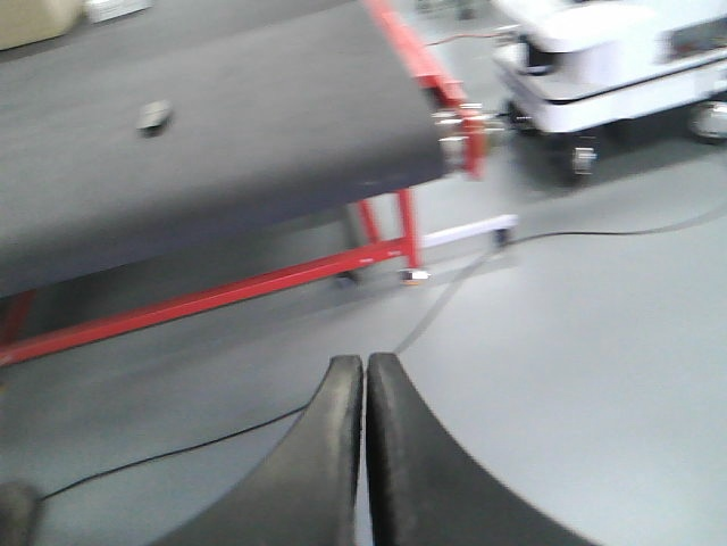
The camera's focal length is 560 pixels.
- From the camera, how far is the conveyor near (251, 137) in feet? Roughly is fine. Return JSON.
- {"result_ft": 3}
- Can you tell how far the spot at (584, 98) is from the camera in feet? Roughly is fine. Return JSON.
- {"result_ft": 6}
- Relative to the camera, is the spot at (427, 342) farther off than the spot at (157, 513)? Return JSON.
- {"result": true}
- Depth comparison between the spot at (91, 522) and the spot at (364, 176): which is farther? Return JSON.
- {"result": "spot at (91, 522)"}
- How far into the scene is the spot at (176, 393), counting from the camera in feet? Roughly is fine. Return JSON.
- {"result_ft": 5}
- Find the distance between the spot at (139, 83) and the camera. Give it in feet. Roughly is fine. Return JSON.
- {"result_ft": 4}
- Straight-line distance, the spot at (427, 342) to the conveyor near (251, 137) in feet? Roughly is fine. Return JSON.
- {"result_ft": 3}
